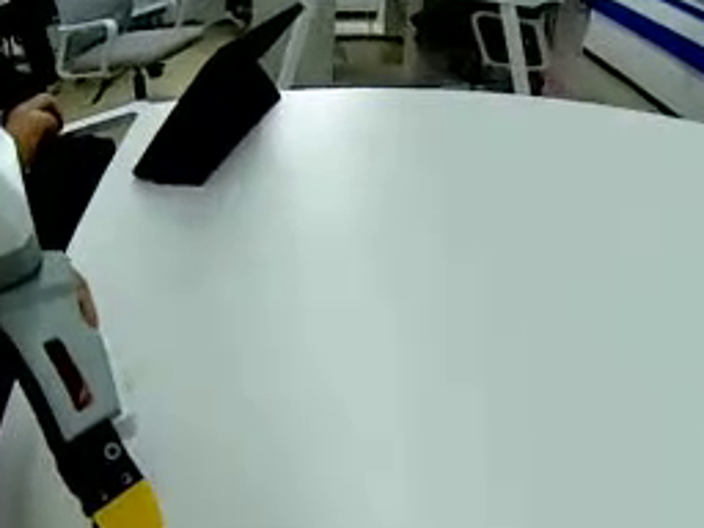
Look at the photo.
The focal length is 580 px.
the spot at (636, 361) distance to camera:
323 millimetres
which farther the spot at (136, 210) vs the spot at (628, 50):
The spot at (628, 50)
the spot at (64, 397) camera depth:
159 millimetres
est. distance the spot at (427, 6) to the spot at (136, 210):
2229 millimetres
